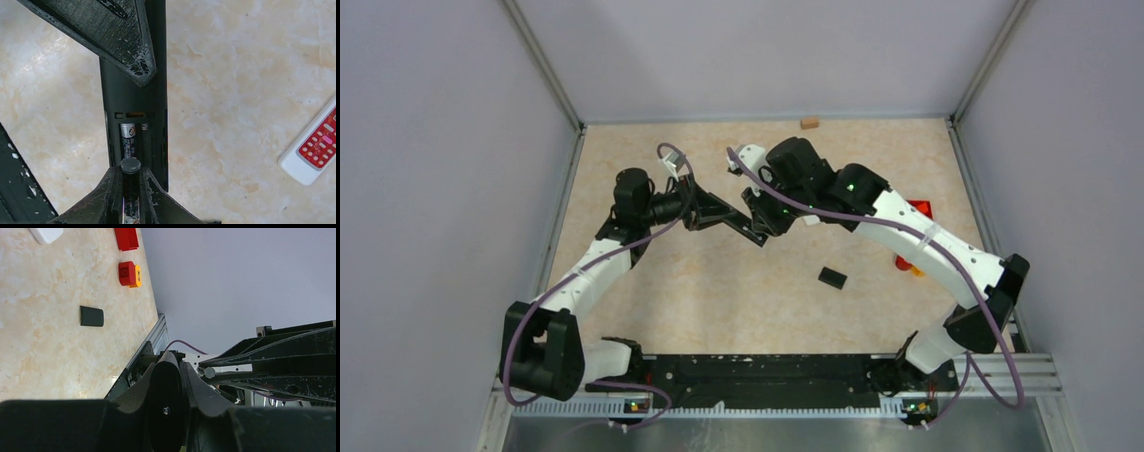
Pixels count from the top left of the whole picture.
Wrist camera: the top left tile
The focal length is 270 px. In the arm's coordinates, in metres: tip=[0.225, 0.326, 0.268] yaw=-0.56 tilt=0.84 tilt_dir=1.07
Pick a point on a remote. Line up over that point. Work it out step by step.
Remote: pixel (134, 102)
Going straight down, the gripper lands at: (130, 171)
Error right in the image ≈ 0.001 m
Error up in the image ≈ 0.038 m
Image right, in the arm's axes = (cos(yaw), sin(yaw)) = (cos(-0.56), sin(-0.56)) = (0.847, -0.531)
Image up, in the arm's axes = (-sin(yaw), cos(yaw)) = (0.531, 0.847)
Move = error right * image right + error up * image up = 0.001 * (0.847, -0.531) + 0.038 * (0.531, 0.847) = (0.021, 0.032) m
Target = tip + move = (0.225, 0.326) + (0.021, 0.032) = (0.246, 0.358) m
Distance to move = sqrt(0.021^2 + 0.032^2) = 0.038 m
Already lined up (within 0.02 m)? 0.038 >= 0.02, so no
